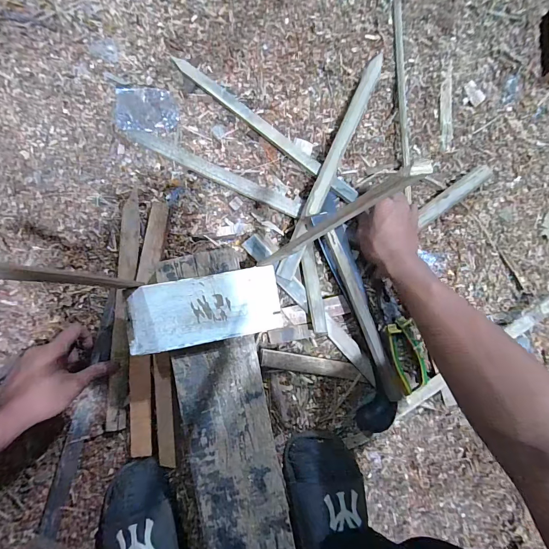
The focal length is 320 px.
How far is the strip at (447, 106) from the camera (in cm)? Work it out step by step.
Edge pixels: (449, 62), (450, 150)
Real size ≈ 15.4 cm
Size in pixels = √((450 - 449)² + (150 - 62)²) = 88 px
Distance = focal length × real size / size in pixels = 320 × 15.4 / 88 = 56.0 cm
